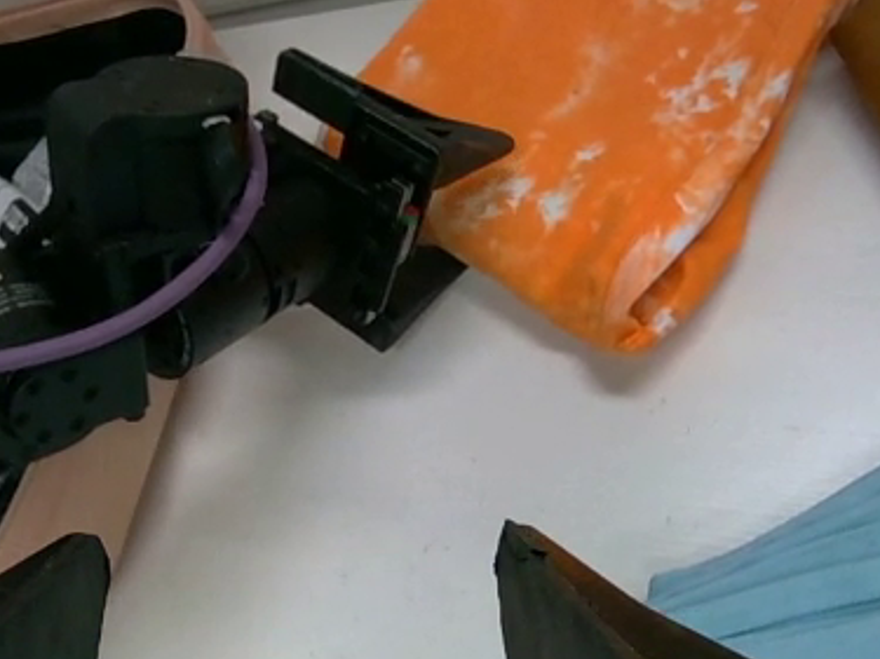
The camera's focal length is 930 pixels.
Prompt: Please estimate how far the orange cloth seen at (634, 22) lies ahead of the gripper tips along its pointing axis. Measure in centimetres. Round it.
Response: I'd say 38 centimetres.

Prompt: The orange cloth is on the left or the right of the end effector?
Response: Looks like right.

